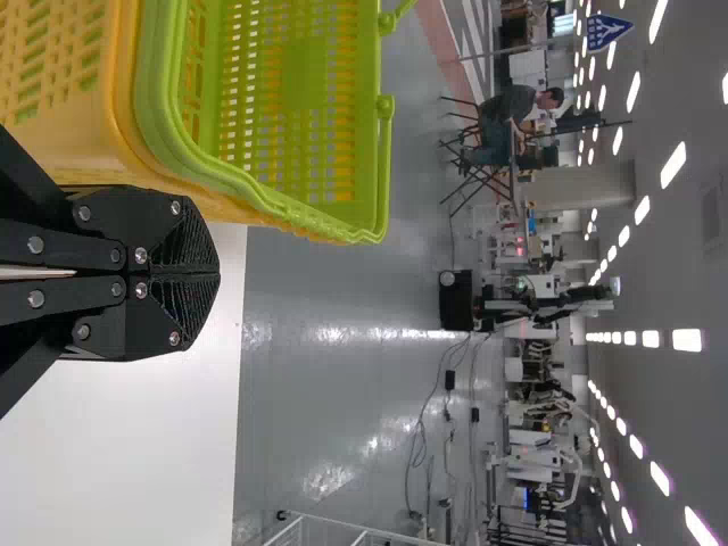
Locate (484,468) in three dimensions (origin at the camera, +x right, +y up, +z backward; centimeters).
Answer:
(165.4, -285.3, -641.8)

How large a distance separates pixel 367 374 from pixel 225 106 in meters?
2.393

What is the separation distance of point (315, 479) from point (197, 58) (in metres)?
2.040

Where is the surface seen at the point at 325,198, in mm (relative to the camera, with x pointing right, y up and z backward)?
(-41, 68, -425)

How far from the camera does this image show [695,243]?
16.834ft

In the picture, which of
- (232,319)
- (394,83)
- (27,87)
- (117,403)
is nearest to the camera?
(27,87)

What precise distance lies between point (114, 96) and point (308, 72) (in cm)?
28.6

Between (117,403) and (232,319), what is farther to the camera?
(232,319)

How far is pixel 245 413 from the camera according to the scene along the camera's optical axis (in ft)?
5.416

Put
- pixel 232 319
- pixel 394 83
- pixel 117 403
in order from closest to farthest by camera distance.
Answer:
pixel 117 403 → pixel 232 319 → pixel 394 83

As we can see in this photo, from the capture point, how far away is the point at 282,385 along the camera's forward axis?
1881mm

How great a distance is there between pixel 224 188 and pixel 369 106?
0.239 metres

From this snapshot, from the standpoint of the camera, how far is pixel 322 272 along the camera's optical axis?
2.229 metres

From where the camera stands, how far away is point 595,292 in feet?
12.939

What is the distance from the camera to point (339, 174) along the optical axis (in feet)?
1.394

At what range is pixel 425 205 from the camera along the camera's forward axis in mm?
4053

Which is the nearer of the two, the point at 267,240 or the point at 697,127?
the point at 267,240

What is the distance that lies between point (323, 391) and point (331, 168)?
1.907 metres

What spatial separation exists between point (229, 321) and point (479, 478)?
21.313 feet

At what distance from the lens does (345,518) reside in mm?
2379

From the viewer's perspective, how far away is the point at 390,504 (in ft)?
9.839

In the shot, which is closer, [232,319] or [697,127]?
[232,319]

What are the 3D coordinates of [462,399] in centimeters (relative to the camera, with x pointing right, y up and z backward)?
(109.3, -152.1, -524.7)
